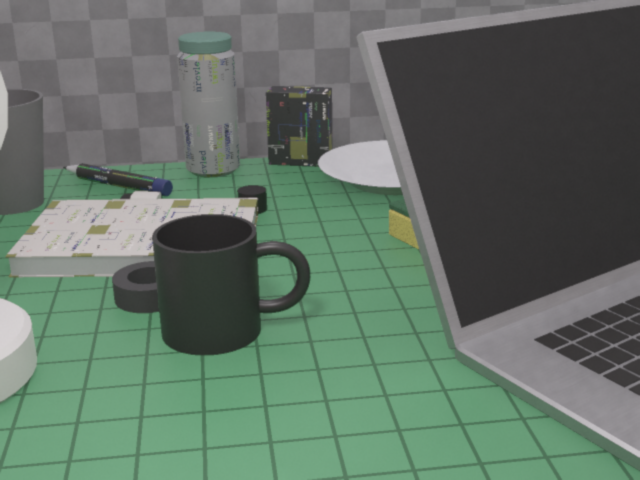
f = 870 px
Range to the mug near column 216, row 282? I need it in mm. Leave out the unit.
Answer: 580
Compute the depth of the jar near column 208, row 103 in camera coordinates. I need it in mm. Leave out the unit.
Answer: 916
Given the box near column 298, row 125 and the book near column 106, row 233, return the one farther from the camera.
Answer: box
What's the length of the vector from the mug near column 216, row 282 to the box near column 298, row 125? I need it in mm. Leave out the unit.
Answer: 420
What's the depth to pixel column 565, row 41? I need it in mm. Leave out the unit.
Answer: 684
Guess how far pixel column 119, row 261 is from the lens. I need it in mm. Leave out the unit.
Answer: 717
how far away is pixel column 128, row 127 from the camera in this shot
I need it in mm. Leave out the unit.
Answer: 1294
